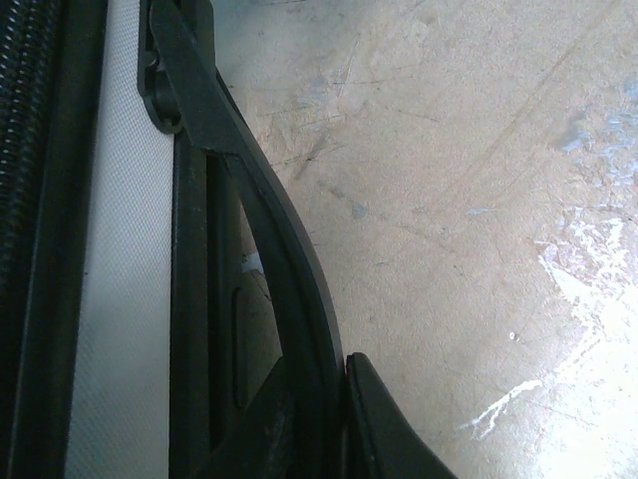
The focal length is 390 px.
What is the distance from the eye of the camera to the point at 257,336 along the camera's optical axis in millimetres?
152

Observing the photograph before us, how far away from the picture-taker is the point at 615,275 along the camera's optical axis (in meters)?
0.123

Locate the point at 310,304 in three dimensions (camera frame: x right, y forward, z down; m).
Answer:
(-0.002, 0.075, 0.012)

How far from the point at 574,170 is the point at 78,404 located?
161mm

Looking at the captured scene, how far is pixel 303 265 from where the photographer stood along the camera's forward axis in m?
0.076

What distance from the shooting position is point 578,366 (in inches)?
4.73

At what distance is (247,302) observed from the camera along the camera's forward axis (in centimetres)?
15.4

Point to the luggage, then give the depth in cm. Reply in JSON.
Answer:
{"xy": [125, 329], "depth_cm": 9.4}

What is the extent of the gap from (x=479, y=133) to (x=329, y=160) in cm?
5.9

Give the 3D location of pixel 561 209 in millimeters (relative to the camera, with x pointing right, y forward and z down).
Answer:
(83, 132, -11)

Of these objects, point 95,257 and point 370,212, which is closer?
point 95,257

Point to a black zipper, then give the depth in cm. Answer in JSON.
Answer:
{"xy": [25, 200], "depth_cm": 8.0}

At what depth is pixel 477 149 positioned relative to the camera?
0.146m

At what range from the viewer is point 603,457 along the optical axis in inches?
4.46

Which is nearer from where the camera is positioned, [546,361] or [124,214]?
[124,214]

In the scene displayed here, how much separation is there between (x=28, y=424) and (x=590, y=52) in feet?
0.651

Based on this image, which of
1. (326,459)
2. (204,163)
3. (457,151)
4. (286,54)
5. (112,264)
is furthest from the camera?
(286,54)

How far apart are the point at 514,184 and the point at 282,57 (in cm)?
11.8

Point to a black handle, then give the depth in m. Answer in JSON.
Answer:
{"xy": [279, 225], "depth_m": 0.078}

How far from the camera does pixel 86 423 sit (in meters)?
0.083
